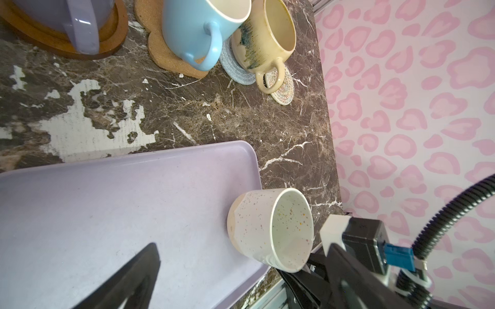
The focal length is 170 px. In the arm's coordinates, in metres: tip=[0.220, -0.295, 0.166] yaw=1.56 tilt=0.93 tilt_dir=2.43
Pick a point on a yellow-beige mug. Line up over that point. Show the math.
Yellow-beige mug: at (263, 39)
Where the gripper would land: (154, 219)
Gap right in the image: about 0.105 m
Gap up in the image: about 0.236 m
Image right, in the arm's axes = (cos(yaw), sin(yaw)) = (cos(1.56), sin(1.56)) = (0.011, 1.000)
Image up, in the arm's axes = (-sin(yaw), cos(yaw)) = (-1.000, 0.011)
Move = gap right * image right + gap up * image up = 0.105 * (0.011, 1.000) + 0.236 * (-1.000, 0.011) = (-0.235, 0.108) m
New position = tip + move = (0.220, -0.295) + (-0.235, 0.108) = (-0.015, -0.187) m
Length of the move = sqrt((-0.235)^2 + 0.108^2) = 0.259 m
Lined up already (within 0.02 m)? 0.259 >= 0.02, so no
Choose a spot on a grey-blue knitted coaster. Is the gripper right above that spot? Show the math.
Grey-blue knitted coaster: at (245, 77)
Where the gripper would land: (154, 219)
Gap right in the image: about 0.140 m
Gap up in the image: about 0.231 m
Image right, in the arm's axes = (cos(yaw), sin(yaw)) = (cos(1.56), sin(1.56)) = (0.011, 1.000)
Image up, in the arm's axes = (-sin(yaw), cos(yaw)) = (-1.000, 0.011)
Move = gap right * image right + gap up * image up = 0.140 * (0.011, 1.000) + 0.231 * (-1.000, 0.011) = (-0.229, 0.143) m
New position = tip + move = (0.220, -0.295) + (-0.229, 0.143) = (-0.009, -0.152) m
Length of the move = sqrt((-0.229)^2 + 0.143^2) = 0.270 m
Lined up (within 0.02 m)? 0.270 >= 0.02, so no
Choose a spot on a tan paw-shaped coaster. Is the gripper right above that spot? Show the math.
Tan paw-shaped coaster: at (158, 54)
Where the gripper would land: (154, 219)
Gap right in the image: about -0.014 m (as if seen from straight overhead; perspective puts the point's pixel right of the landing spot)
Gap up in the image: about 0.199 m
Image right, in the arm's axes = (cos(yaw), sin(yaw)) = (cos(1.56), sin(1.56)) = (0.011, 1.000)
Image up, in the arm's axes = (-sin(yaw), cos(yaw)) = (-1.000, 0.011)
Move = gap right * image right + gap up * image up = -0.014 * (0.011, 1.000) + 0.199 * (-1.000, 0.011) = (-0.199, -0.012) m
New position = tip + move = (0.220, -0.295) + (-0.199, -0.012) = (0.021, -0.307) m
Length of the move = sqrt((-0.199)^2 + (-0.012)^2) = 0.199 m
Lined up (within 0.02 m)? 0.199 >= 0.02, so no
